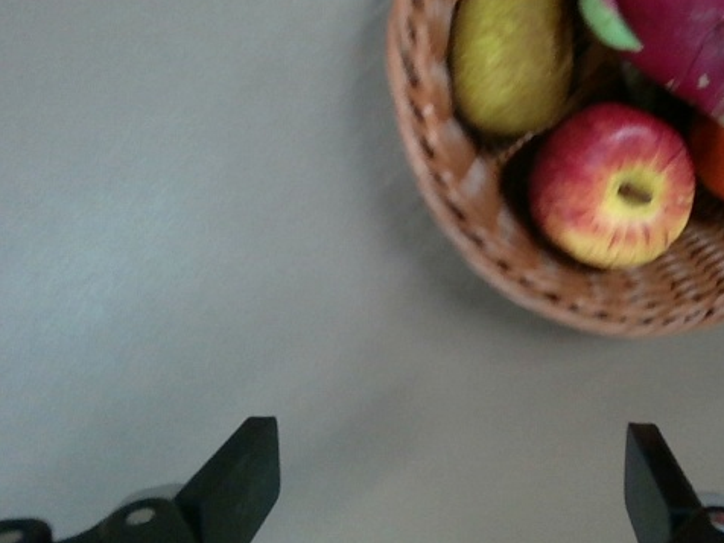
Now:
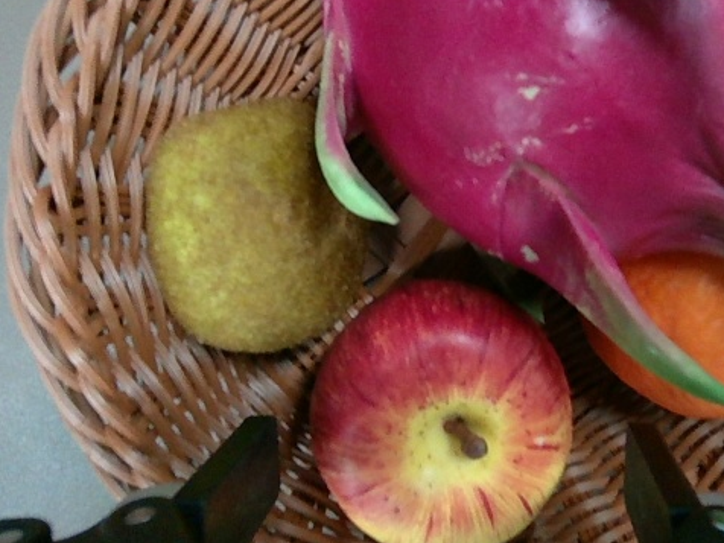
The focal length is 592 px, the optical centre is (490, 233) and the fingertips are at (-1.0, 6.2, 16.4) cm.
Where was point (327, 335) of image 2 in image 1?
[539, 130]
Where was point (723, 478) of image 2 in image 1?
out of view
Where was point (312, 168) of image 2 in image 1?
[563, 18]
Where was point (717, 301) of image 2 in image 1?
out of view
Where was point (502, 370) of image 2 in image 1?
[666, 154]
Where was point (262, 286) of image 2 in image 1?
[531, 87]
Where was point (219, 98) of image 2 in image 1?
out of view
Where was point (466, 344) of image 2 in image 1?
[649, 135]
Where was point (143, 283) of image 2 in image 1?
[445, 79]
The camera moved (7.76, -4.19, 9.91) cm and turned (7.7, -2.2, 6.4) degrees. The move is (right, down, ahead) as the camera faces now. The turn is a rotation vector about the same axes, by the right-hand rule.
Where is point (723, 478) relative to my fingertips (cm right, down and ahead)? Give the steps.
Same point in image 1: out of view, so can't triangulate
Depth by eye ≈ 18.3 cm
Right of the camera ≈ 7.3 cm
Down from the camera ≈ 7.7 cm
From the fingertips = (right, down, depth) − fingertips = (7.3, 7.7, 18.3) − (-1.0, 6.2, 16.4) = (8.3, 1.5, 1.9) cm
Is that point where the fingertips would close? no
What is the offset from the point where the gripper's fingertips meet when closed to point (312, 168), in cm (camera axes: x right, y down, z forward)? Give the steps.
Same point in image 1: (563, 18)
Lens distortion: small
Without the rotation = (563, 18) rotated by (-7.7, 2.2, -6.4) degrees = (564, 96)
Parallax in x = 564 − 312 = 252 px
Pixels from centre = 564 − 490 = 74 px
Depth = (focal length × move right − pixels from centre × move ahead) ÷ parallax = (592 × 7.76 − 74 × 9.91) ÷ 252 = (4593.92 − 733.34) ÷ 252 = 3860.58 ÷ 252 = 15.3 cm
Right of the camera = (x − centre x) × depth ÷ focal length = (312 − 490) × 15.3 ÷ 592 = -4.6 cm
Down from the camera = (y − centre y) × depth ÷ focal length = (168 − 233) × 15.3 ÷ 592 = -1.7 cm
From the fingertips = (right, down, depth) − fingertips = (-4.6, -1.7, 15.3) − (-1.0, 6.2, 16.4) = (-3.6, -7.9, -1.1) cm
Is that point where the fingertips would close? no
